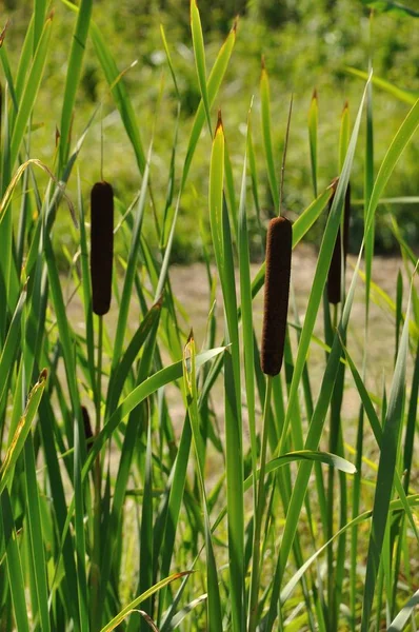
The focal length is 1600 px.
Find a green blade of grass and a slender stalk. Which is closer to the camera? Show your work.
Green blade of grass: pixel (247, 315), depth ≈ 170.8 cm
Slender stalk: pixel (97, 496), depth ≈ 196.7 cm
Compare the depths: 170.8 < 196.7
Closer: green blade of grass
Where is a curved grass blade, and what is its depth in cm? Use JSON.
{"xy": [200, 468], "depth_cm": 169.0}
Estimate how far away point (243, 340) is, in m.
1.71
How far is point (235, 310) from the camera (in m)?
1.70
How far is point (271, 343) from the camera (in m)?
1.70
